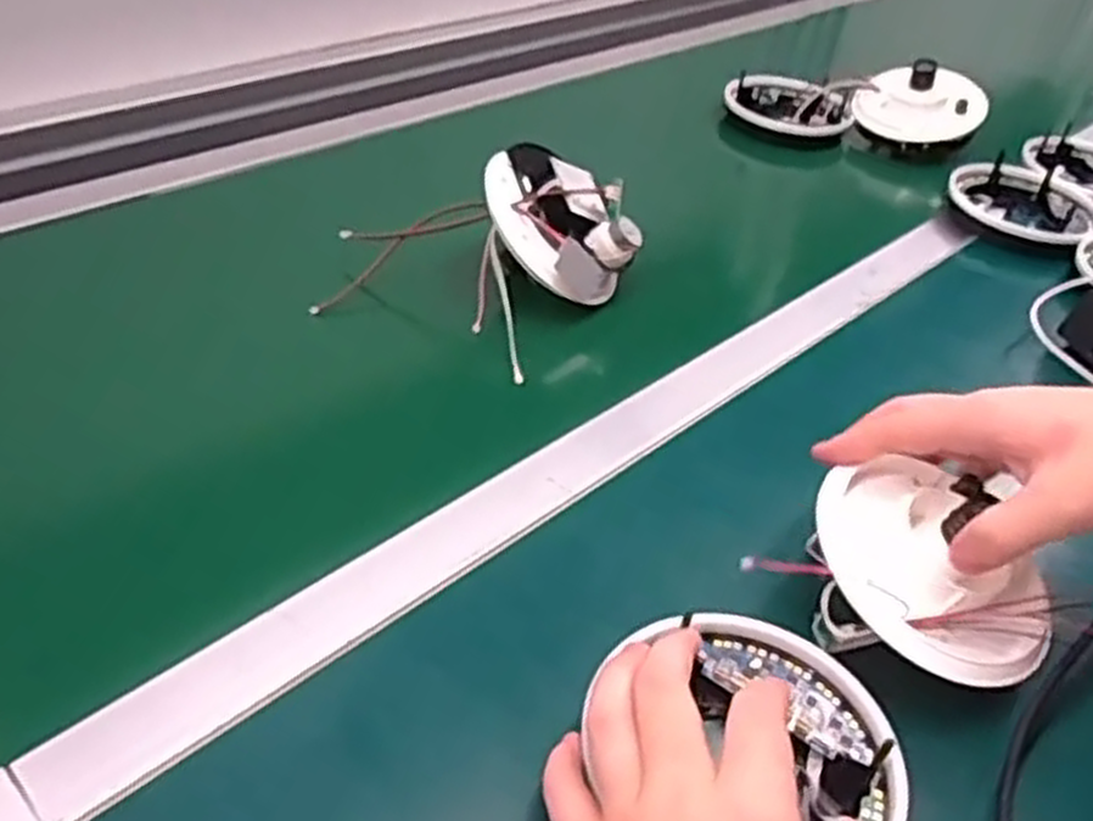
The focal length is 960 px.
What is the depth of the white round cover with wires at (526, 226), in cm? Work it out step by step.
Edge pixels: (310, 313), (643, 238)
Real span ≈ 23.0 cm
Apparent span = sqrt((643 - 310)^2 + (313 - 238)^2) = 341 px
Depth = focal length * real span / apparent span = 960 * 23.0 / 341 = 64.8 cm
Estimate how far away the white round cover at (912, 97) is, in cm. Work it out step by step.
Edge pixels: (852, 114), (986, 94)
Real span ≈ 13.6 cm
Apparent span = sqrt((986 - 852)^2 + (114 - 94)^2) = 135 px
Depth = focal length * real span / apparent span = 960 * 13.6 / 135 = 96.7 cm
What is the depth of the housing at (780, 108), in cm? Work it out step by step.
Edge pixels: (723, 93), (853, 123)
Real span ≈ 13.9 cm
Apparent span = sqrt((853 - 723)^2 + (123 - 93)^2) = 133 px
Depth = focal length * real span / apparent span = 960 * 13.9 / 133 = 100.3 cm
